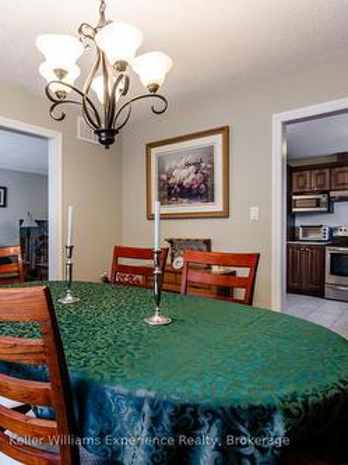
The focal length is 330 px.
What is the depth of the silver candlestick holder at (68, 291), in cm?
154.2
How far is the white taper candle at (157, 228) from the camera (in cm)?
118.3
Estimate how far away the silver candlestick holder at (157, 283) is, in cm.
120.5
